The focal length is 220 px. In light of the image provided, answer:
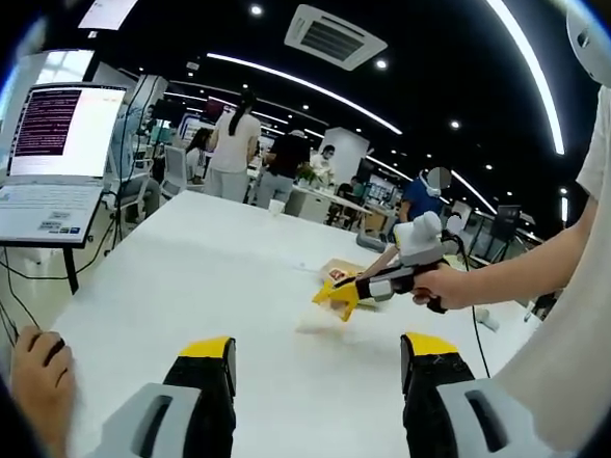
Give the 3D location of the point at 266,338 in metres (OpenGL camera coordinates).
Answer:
(-0.063, -0.171, -0.313)

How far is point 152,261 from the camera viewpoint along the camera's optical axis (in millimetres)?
375

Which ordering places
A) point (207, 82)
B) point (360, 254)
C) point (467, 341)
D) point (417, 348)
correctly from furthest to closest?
point (207, 82) > point (360, 254) > point (467, 341) > point (417, 348)

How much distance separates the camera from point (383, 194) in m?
5.490

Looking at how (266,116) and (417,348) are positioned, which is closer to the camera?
(417,348)

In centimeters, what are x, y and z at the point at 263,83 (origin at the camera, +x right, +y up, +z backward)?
(-102.3, 343.6, -431.0)

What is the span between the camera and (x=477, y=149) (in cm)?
311.6

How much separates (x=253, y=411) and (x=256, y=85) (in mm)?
5852

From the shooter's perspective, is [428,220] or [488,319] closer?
[428,220]

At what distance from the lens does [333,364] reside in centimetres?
29.7

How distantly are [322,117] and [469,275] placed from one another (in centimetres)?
589.6

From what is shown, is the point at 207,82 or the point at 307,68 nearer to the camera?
the point at 307,68

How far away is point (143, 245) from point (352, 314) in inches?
20.07

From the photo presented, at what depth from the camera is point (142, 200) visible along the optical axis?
61.80 inches

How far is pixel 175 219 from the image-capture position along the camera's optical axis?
61.1cm

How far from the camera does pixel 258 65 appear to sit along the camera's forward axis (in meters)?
2.893

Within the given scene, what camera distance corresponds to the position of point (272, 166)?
2354mm

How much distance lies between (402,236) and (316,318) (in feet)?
0.757

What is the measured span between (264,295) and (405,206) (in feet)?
5.095

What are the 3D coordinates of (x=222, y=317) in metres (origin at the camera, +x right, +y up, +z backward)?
(-0.137, -0.143, -0.322)

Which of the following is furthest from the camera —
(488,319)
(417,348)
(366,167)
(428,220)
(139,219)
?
(366,167)

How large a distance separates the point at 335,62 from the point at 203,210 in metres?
2.551

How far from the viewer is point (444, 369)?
0.210ft
